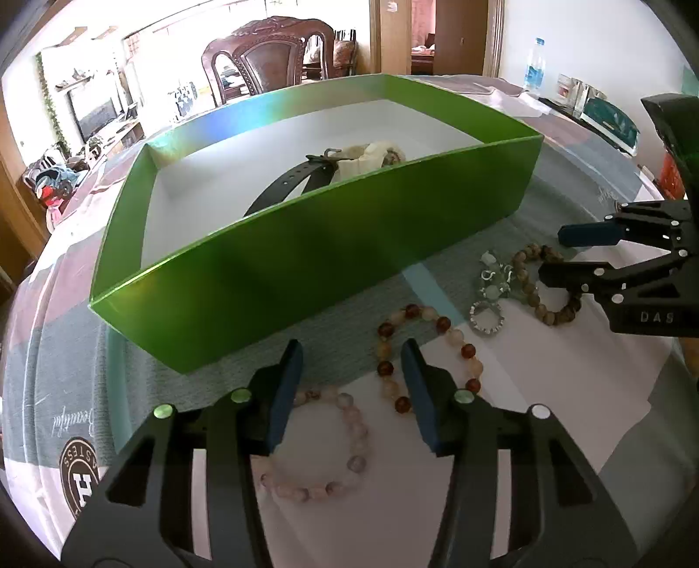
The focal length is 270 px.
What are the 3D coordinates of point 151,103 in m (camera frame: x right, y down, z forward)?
(-3.298, -2.887, 2.805)

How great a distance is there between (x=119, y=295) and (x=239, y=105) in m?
0.22

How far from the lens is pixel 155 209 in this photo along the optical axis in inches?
6.77

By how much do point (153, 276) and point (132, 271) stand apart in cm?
5.9

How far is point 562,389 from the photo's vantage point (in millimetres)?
103

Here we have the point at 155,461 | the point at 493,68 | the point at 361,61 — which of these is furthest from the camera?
the point at 361,61

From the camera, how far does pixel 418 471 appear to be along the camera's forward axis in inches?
3.57

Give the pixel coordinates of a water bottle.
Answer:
(535, 65)

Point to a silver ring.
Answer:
(486, 318)

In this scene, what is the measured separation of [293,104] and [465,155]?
201 mm

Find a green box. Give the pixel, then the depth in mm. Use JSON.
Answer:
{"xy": [328, 261], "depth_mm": 116}

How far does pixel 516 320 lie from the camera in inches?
5.22

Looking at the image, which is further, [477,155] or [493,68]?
[493,68]

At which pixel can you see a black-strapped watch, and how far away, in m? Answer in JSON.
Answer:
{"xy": [299, 177], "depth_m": 0.157}

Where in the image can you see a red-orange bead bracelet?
(428, 354)

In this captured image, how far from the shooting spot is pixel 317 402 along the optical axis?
0.11 metres

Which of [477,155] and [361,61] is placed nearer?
[477,155]

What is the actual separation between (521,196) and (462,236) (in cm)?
7.3

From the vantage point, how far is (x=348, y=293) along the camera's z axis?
144 mm

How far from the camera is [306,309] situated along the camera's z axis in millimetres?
134

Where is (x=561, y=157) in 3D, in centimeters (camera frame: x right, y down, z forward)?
(29.1, -16.5, 25.6)

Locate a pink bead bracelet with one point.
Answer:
[323,445]

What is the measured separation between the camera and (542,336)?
12.5cm
